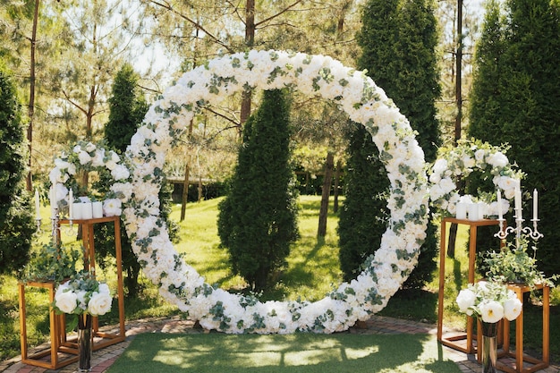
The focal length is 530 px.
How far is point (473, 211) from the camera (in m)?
4.859
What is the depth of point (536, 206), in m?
4.535
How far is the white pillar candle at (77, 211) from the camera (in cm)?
480.5
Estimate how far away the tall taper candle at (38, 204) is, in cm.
474.6
